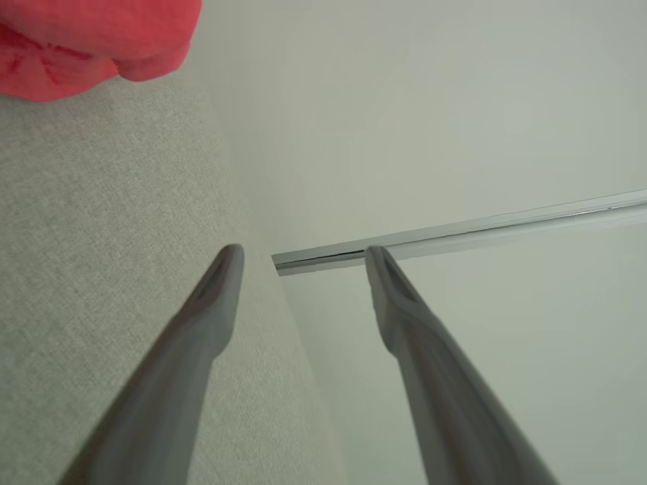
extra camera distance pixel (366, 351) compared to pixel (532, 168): 27 centimetres.
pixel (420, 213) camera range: 72 centimetres.
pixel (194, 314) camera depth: 8 centimetres.
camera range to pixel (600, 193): 65 centimetres.
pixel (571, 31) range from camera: 53 centimetres.
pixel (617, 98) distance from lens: 57 centimetres.
